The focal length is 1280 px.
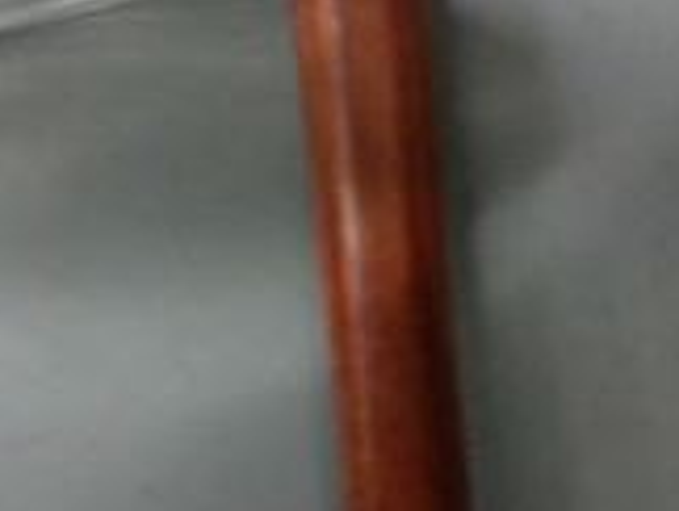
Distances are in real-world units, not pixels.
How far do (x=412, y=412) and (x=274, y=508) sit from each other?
0.013m

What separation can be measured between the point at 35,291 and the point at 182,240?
0.012 m

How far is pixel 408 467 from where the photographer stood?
100 millimetres

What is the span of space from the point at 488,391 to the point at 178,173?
0.098 ft

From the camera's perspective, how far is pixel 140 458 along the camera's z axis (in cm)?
10.1

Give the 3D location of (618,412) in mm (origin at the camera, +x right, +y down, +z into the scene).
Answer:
(22, 12, 100)

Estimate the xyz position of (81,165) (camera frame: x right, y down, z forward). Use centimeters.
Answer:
(-2.0, -0.7, 10.1)

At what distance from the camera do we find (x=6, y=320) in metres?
0.102

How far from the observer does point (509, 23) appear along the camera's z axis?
0.329 ft

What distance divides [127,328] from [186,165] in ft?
0.045

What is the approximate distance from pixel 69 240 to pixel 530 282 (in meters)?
0.037

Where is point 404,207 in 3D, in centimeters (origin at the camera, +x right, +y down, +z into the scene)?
(0.5, -0.4, 9.9)

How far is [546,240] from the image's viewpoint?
3.95 inches

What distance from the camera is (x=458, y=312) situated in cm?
10.1

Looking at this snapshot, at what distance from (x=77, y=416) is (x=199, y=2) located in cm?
3.4

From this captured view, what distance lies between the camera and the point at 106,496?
3.99 inches

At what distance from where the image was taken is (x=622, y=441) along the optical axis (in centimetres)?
10.0

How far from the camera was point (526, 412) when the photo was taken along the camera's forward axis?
0.330ft
